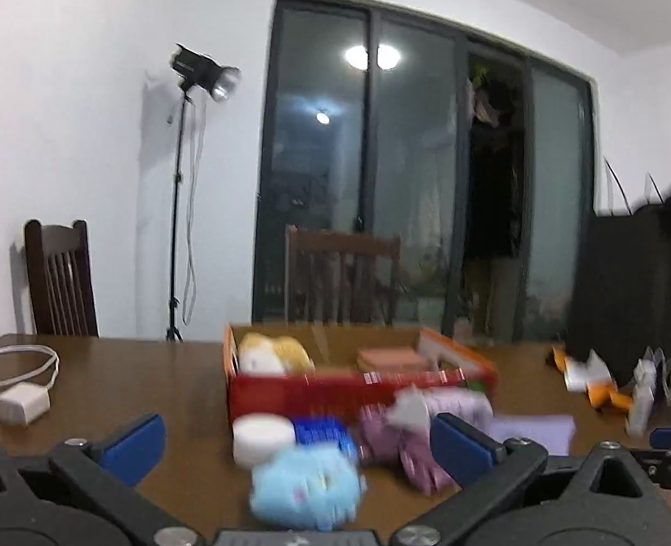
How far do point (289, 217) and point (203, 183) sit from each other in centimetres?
50.5

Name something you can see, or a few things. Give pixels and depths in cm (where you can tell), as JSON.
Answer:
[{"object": "pink block", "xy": [393, 358], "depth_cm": 63.7}, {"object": "blue pack", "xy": [322, 433], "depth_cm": 38.4}, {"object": "red cardboard box", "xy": [329, 394], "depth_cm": 42.4}, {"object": "yellow-white plush", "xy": [273, 354], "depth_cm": 55.8}, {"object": "lilac cloth", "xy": [532, 431]}, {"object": "brown table", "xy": [134, 372], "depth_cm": 56.2}]

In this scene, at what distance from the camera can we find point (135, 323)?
6.379 ft

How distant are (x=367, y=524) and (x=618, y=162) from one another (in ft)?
10.87

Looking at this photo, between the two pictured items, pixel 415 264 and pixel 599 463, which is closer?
pixel 599 463

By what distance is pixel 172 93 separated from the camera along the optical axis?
186.0 cm

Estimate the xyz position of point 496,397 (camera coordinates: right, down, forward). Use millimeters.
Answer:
(248, 182, 580)

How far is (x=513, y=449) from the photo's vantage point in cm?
9.3

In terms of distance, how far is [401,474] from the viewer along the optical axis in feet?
1.19

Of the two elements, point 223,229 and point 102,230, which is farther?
point 223,229

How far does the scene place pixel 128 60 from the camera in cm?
142.4

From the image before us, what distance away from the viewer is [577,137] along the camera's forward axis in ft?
8.43

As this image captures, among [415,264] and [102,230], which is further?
[415,264]

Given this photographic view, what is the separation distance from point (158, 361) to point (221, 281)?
144.1cm

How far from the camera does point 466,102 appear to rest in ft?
7.63

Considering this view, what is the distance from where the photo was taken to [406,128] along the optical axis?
231.2 centimetres

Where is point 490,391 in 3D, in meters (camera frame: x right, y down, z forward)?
(0.195, 0.142, 0.478)

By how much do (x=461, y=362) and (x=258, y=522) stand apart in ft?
1.24
